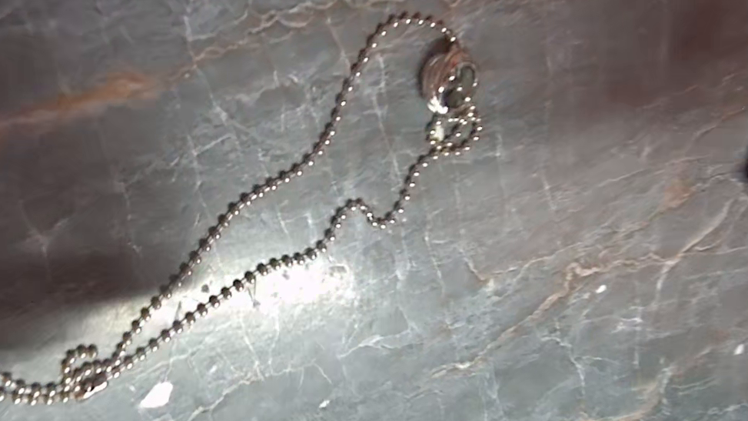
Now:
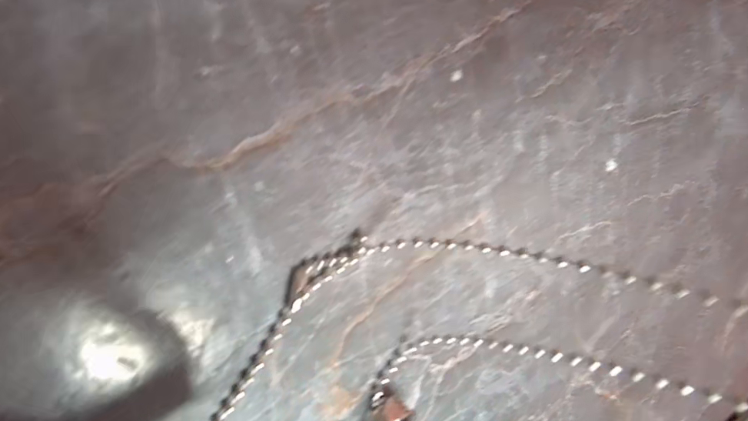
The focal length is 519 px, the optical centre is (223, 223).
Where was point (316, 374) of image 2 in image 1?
[670, 159]
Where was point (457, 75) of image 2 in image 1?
out of view
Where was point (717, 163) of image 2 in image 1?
out of view
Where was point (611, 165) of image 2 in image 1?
out of view
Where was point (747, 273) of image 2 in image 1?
out of view
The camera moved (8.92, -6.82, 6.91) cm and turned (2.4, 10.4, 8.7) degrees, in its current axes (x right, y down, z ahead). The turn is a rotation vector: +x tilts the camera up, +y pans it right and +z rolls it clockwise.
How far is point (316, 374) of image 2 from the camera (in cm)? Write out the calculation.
Same point in image 1: (670, 159)
Lens distortion: small, but non-square pixels can throw off triangulation
Depth by eye ≈ 13.1 cm
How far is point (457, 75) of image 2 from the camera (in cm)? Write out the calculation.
Same point in image 1: out of view, so can't triangulate
Depth by eye ≈ 13.7 cm
